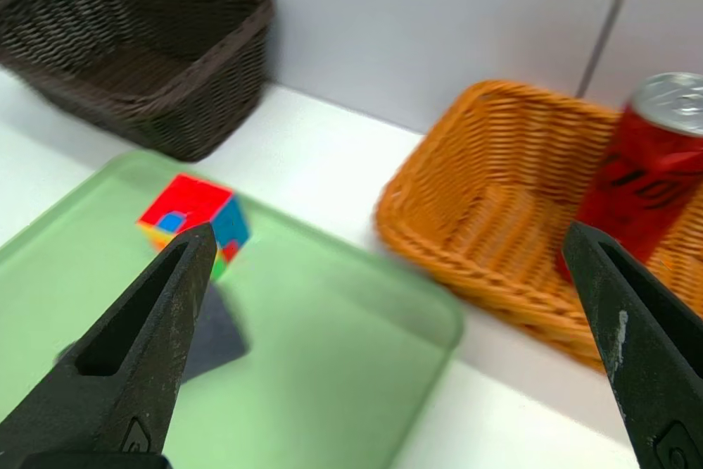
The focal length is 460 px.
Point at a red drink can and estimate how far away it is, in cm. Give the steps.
Location: (658, 166)
Edges: (614, 128), (700, 185)
Span in the image = √((700 − 614)² + (185 − 128)²) = 103 px
Real span ≈ 5.4 cm
Distance from the camera = focal length × real span / span in the image = 460 × 5.4 / 103 = 24.1 cm
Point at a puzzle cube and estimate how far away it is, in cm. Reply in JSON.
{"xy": [193, 212], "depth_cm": 34.8}
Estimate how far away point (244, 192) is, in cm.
43.8
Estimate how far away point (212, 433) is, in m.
0.306
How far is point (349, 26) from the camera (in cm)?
43.0
